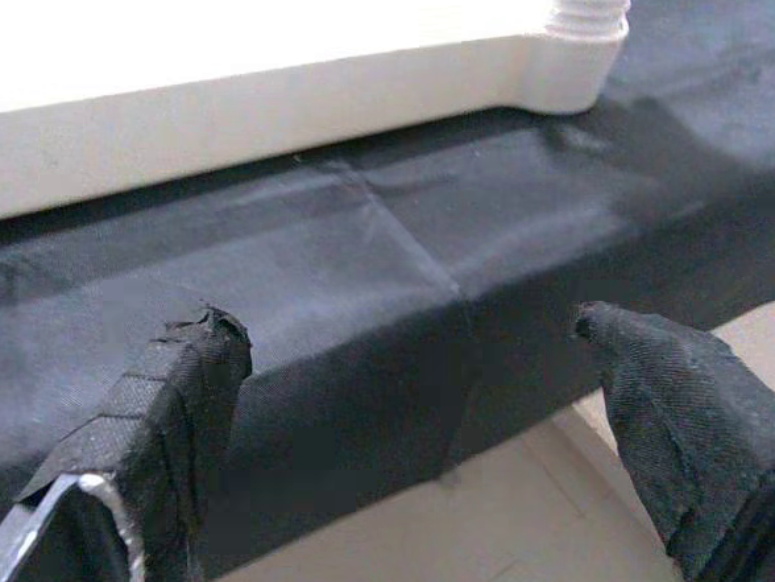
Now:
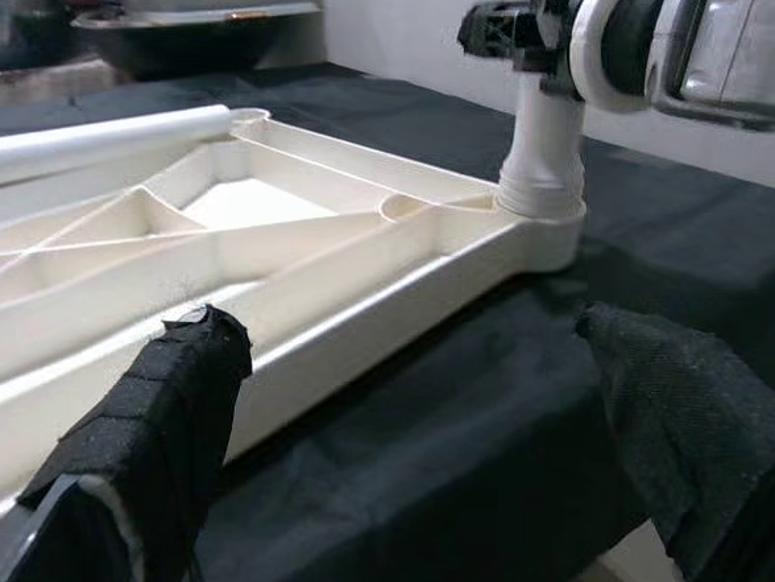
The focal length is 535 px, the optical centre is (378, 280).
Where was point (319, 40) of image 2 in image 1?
out of view
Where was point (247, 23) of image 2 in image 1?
out of view
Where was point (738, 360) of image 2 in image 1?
on the gripper
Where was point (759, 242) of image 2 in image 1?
out of view
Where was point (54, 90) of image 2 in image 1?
out of view
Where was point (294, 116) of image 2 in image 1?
out of view
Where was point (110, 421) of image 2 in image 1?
on the gripper
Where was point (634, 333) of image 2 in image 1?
on the gripper
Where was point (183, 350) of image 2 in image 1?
on the gripper
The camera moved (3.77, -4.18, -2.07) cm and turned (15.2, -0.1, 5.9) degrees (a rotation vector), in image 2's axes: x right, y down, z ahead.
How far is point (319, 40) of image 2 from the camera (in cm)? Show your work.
Match in image 1: out of view, so can't triangulate
Estimated depth ≈ 92.5 cm
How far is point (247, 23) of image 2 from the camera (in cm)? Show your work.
Match in image 1: out of view, so can't triangulate
Estimated depth ≈ 83.1 cm
